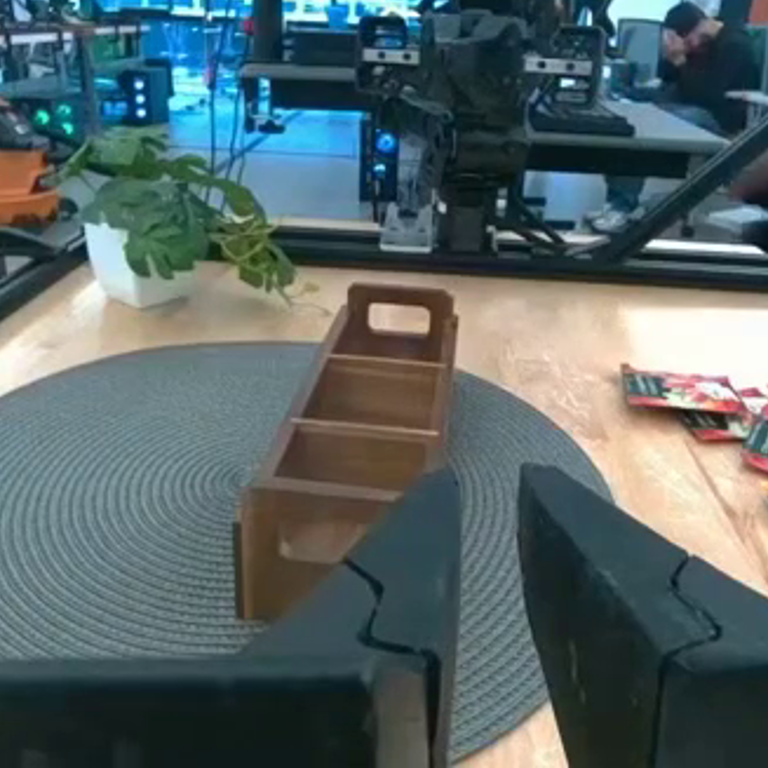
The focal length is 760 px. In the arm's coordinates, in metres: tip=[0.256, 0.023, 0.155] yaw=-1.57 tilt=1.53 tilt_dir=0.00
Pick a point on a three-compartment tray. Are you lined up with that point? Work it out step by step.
Three-compartment tray: at (346, 452)
Where the gripper would land if it went straight down: below the image
Offset right in the image ≈ -0.036 m
Offset up in the image ≈ 0.219 m
Image right, in the arm's axes = (cos(yaw), sin(yaw)) = (cos(-1.57), sin(-1.57)) = (0.001, -1.000)
Image up, in the arm's axes = (-sin(yaw), cos(yaw)) = (1.000, 0.001)
Move = offset right × image right + offset up × image up = -0.036 × (0.001, -1.000) + 0.219 × (1.000, 0.001) = (0.219, 0.036) m
Goal = tip + move = (0.256, 0.023) + (0.219, 0.036) = (0.475, 0.059) m
Distance to move = √(0.219² + 0.036²) = 0.222 m
Lined up (within 0.02 m)? 0.222 ≥ 0.02, so no
